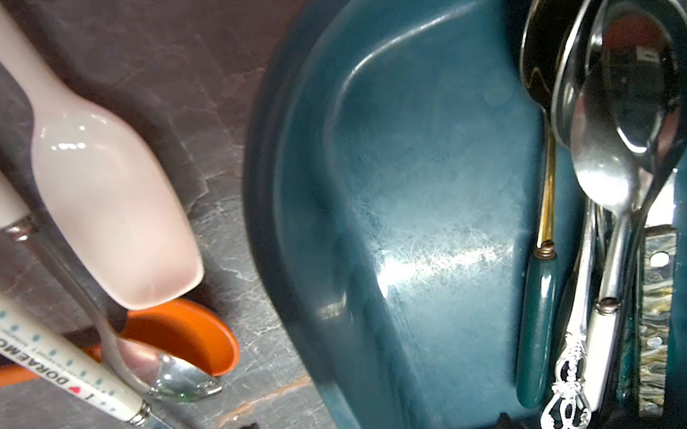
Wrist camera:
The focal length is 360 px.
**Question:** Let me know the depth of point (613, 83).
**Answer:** Its depth is about 0.102 m.

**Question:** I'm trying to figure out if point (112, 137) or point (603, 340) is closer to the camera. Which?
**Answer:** Point (112, 137) is in front.

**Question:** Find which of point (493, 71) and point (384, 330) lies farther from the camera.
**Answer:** That's point (384, 330).

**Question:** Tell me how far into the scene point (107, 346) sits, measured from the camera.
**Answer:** Point (107, 346) sits about 0.142 m away.

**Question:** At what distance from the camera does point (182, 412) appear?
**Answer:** About 0.171 m.

